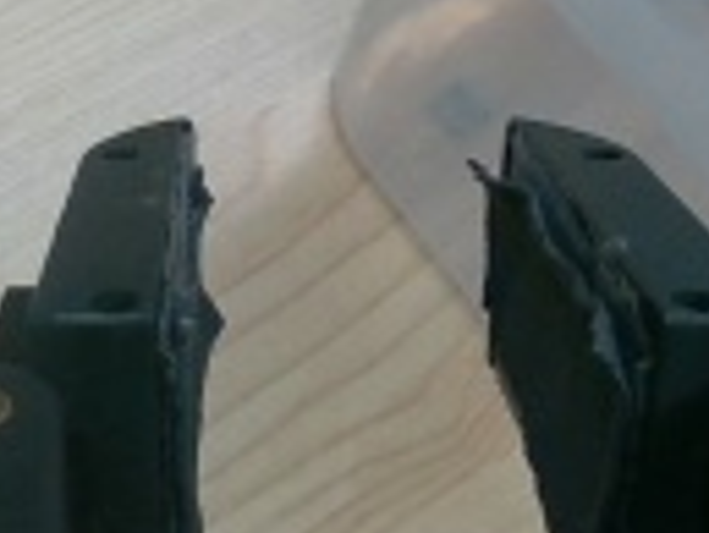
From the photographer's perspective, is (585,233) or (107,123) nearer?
(585,233)

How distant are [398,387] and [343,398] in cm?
1.1

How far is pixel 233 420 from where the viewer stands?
224 millimetres

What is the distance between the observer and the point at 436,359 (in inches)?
9.33

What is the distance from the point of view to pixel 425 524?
0.738 feet

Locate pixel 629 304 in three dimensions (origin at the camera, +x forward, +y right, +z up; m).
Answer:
(0.088, 0.020, -0.003)

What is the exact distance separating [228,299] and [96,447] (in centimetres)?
15.0

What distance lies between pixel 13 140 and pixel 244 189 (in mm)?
47

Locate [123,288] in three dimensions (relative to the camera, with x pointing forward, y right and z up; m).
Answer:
(0.085, -0.017, -0.002)

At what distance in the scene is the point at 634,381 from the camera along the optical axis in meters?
0.085

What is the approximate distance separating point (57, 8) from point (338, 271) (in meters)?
0.082

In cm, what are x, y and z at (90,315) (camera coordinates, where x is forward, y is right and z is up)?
(8.1, -1.8, -0.3)

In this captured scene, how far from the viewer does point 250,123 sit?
0.247m

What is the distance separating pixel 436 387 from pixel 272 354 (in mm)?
33

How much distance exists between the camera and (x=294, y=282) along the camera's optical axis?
23.7 cm

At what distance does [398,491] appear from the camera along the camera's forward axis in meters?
0.226

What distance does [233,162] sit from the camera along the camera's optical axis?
0.798 ft

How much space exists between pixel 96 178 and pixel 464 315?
0.146m

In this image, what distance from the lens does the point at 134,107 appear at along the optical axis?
0.798 ft

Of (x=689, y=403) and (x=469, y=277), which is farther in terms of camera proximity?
(x=469, y=277)

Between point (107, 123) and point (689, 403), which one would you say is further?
point (107, 123)
